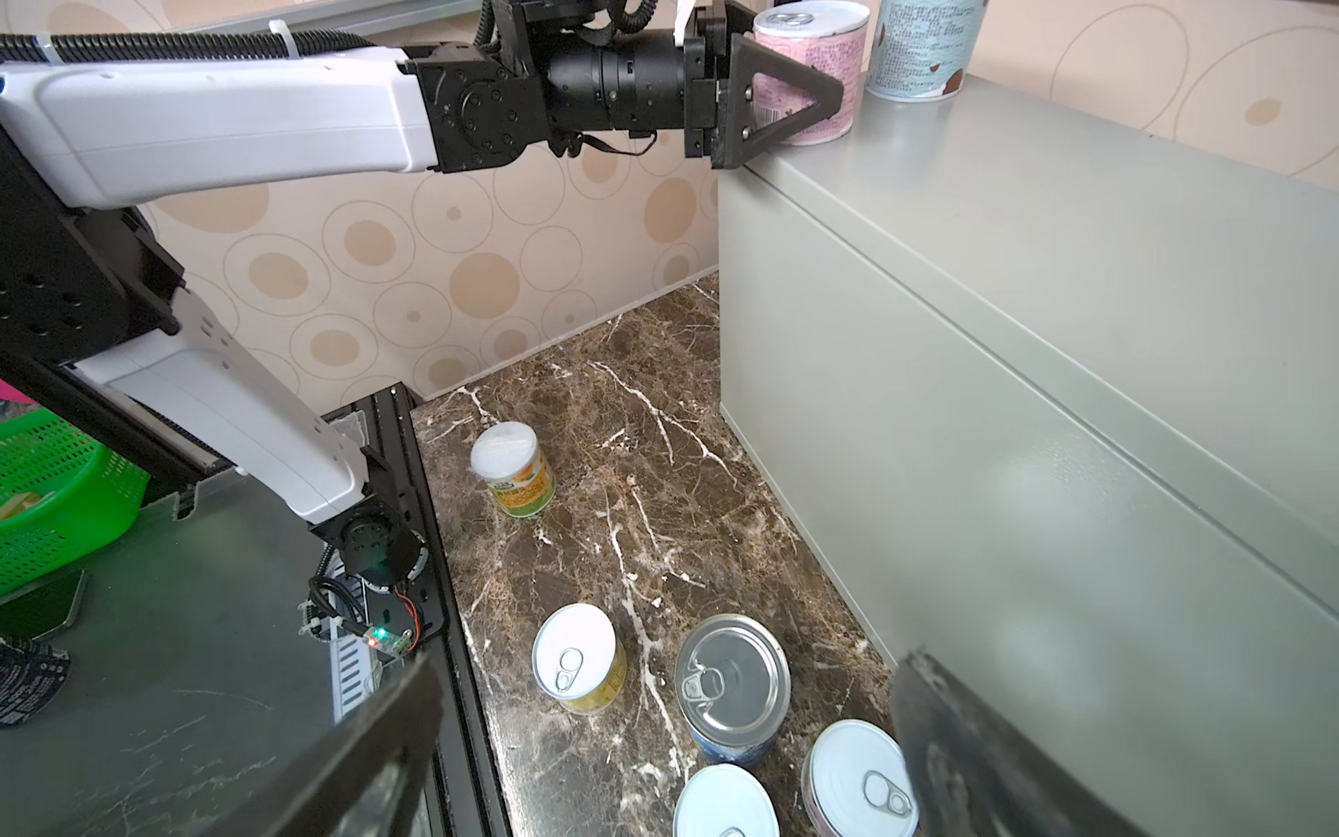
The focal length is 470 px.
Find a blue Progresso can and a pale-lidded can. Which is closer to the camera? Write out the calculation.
Blue Progresso can: pixel (732, 672), depth ≈ 35.1 cm
Pale-lidded can: pixel (579, 660), depth ≈ 41.2 cm
Compare the depths: 35.1 < 41.2
Closer to the camera: blue Progresso can
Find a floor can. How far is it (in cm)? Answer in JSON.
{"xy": [853, 774], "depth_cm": 34.4}
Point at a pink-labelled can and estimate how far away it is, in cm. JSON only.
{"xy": [811, 30], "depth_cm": 29.0}
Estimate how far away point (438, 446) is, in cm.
66.1
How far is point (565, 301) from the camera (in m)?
0.817
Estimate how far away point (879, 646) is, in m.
0.441
